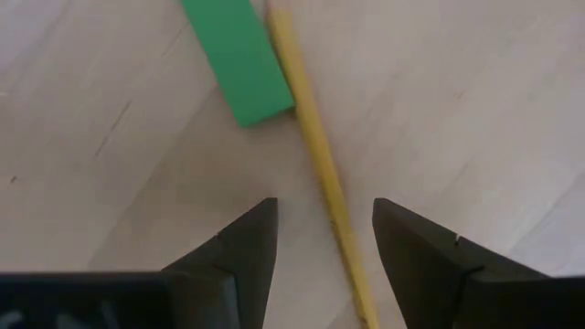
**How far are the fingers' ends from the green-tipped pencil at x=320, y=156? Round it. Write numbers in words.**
Two centimetres.

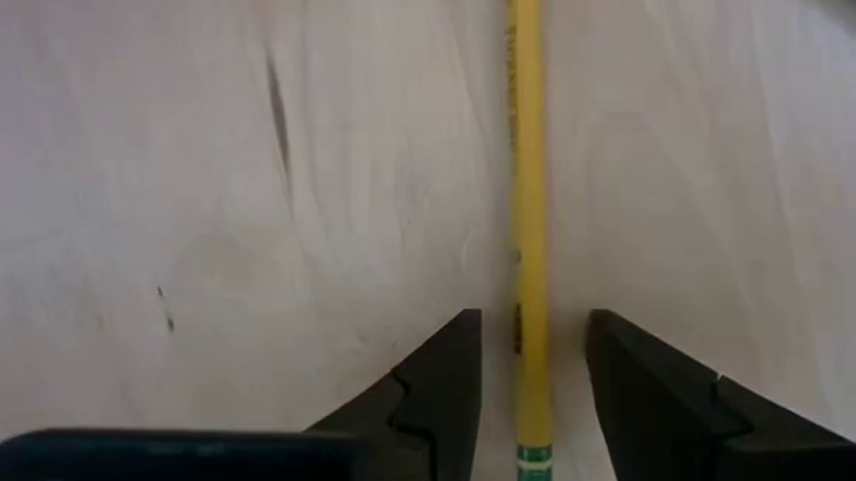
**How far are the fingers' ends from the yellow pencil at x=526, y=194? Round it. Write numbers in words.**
Three centimetres.

